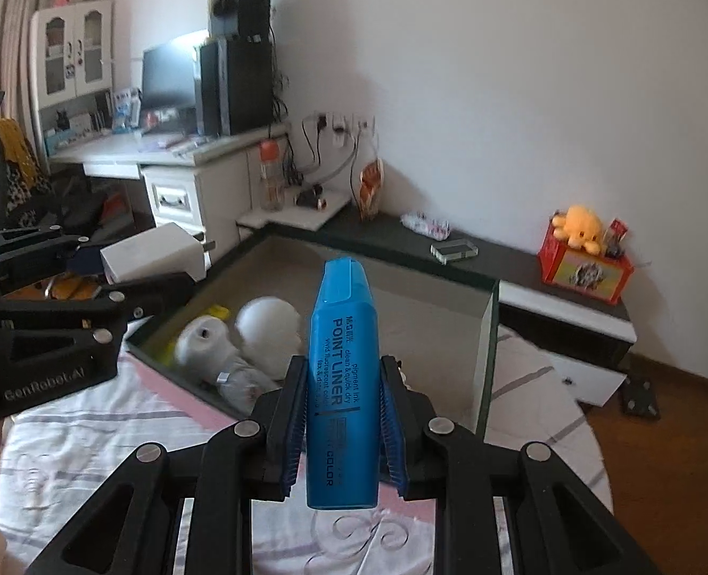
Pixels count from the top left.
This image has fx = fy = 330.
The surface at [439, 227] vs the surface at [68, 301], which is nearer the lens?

surface at [68, 301]

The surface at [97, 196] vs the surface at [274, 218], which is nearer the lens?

surface at [274, 218]

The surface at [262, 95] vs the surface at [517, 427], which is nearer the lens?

surface at [517, 427]

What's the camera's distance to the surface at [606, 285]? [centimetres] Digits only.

87.8

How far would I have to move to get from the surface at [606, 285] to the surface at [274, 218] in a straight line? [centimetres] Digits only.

119.7

